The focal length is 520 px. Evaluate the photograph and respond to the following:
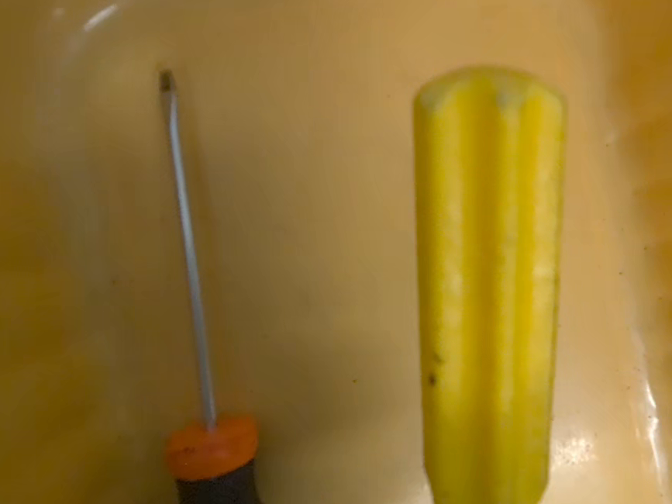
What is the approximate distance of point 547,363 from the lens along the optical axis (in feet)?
0.187

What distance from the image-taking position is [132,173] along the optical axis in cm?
13.3

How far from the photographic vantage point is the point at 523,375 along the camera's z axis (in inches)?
2.21

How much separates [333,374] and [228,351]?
25 millimetres

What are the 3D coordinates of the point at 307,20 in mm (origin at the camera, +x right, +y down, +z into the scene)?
(-5, -51, 133)

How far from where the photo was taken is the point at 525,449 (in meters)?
0.058

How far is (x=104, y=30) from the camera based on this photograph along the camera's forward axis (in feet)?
0.430

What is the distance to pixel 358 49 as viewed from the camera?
0.438 ft

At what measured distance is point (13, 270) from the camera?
117 millimetres

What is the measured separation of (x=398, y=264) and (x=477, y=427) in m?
0.077

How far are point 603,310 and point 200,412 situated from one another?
4.20 inches

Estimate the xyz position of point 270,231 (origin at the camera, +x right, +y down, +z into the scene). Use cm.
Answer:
(-1.4, -0.4, 13.4)

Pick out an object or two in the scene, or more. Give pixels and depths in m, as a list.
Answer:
- yellow-handled screwdriver (487, 333): 0.056 m

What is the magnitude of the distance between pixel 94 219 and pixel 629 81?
13.1 centimetres

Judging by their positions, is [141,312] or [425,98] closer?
[425,98]

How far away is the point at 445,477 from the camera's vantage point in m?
0.062

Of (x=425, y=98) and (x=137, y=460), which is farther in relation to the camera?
(x=137, y=460)
